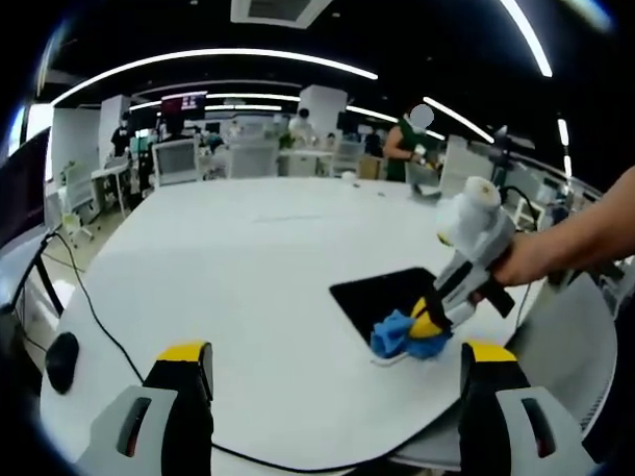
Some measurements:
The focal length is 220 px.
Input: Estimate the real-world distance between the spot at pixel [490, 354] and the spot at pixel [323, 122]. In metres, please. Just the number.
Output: 5.900
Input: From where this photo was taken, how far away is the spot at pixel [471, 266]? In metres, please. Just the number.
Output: 0.209
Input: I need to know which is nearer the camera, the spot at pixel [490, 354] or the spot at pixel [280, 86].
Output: spot at pixel [490, 354]
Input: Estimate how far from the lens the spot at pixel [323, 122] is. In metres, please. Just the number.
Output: 5.133
